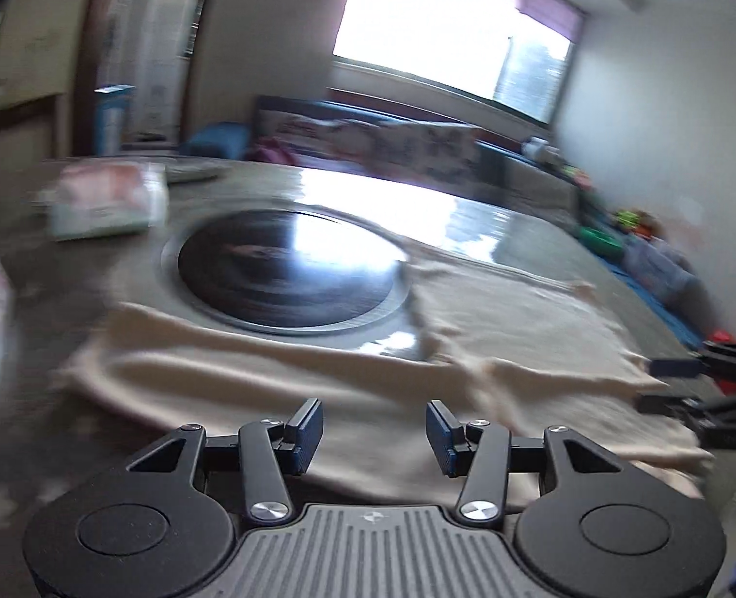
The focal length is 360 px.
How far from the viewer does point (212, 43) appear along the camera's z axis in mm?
1463

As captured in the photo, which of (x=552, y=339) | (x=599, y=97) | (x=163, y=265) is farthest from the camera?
(x=599, y=97)

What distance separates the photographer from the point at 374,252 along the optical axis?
39.1 centimetres

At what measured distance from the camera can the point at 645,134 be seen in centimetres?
180.8

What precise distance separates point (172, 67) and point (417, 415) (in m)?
4.377

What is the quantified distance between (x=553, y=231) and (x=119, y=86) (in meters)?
3.531

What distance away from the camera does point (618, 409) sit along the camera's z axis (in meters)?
0.241

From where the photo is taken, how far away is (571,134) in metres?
2.555

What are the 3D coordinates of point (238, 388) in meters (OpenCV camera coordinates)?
(-0.072, 0.049, 0.187)

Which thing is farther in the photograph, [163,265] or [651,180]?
[651,180]

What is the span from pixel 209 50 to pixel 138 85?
237.8cm

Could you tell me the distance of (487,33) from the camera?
226.7 centimetres

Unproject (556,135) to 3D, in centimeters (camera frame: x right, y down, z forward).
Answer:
(170.1, -151.5, 272.9)

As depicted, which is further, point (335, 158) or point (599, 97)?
point (599, 97)

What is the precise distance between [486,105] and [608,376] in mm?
2944

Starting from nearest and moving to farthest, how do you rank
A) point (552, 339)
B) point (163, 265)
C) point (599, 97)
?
1. point (163, 265)
2. point (552, 339)
3. point (599, 97)

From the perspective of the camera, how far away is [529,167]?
206.1 cm

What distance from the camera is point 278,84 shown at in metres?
1.698

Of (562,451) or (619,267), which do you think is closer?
(562,451)

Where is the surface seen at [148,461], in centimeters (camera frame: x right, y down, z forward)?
(-5.7, 4.1, 7.3)

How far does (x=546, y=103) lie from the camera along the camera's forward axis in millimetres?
2694

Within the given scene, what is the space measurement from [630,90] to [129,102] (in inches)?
181.98

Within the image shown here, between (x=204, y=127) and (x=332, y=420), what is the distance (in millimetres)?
2059
